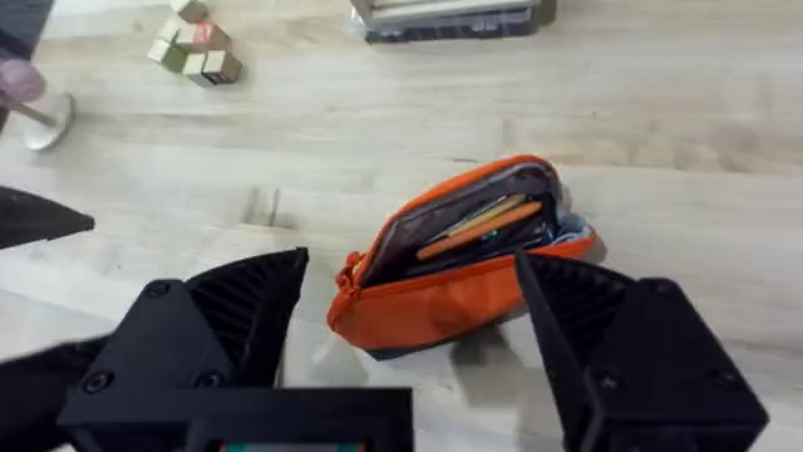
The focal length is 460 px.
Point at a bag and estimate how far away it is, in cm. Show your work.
Pixel: (410, 301)
Endpoints: (339, 333), (561, 192)
Span in the image = sqrt((561 - 339)^2 + (333 - 192)^2) = 263 px
Physical span ≈ 21.9 cm
Depth = focal length * physical span / span in the image = 460 * 21.9 / 263 = 38.3 cm
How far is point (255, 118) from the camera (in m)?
0.572
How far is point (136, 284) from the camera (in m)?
0.567
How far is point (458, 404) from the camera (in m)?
0.397
